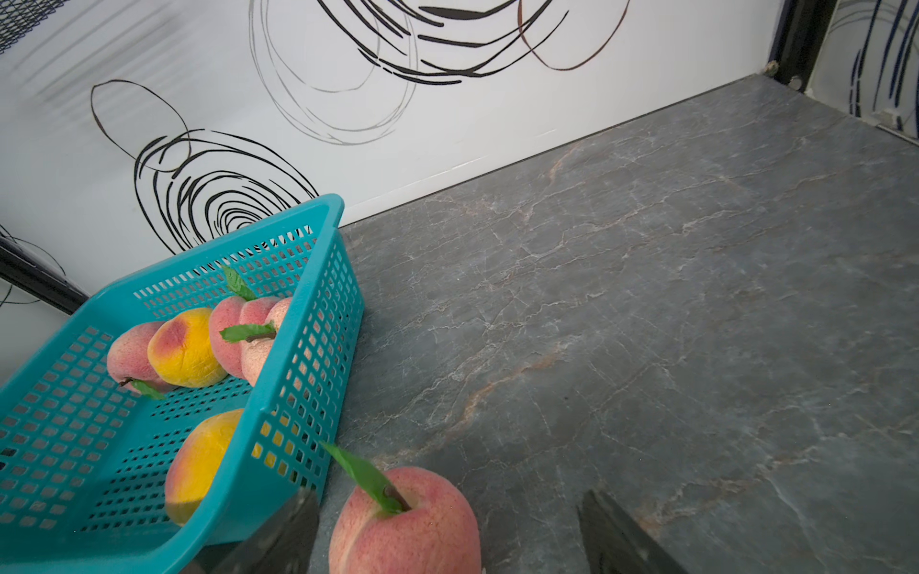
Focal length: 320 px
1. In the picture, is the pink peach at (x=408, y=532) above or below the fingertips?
Below.
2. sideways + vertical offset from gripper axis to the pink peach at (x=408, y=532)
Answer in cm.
1.8cm left, 6.1cm down.
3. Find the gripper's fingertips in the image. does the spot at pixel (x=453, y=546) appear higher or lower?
Lower.
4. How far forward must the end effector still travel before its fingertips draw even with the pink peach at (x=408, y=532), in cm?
1.6cm.
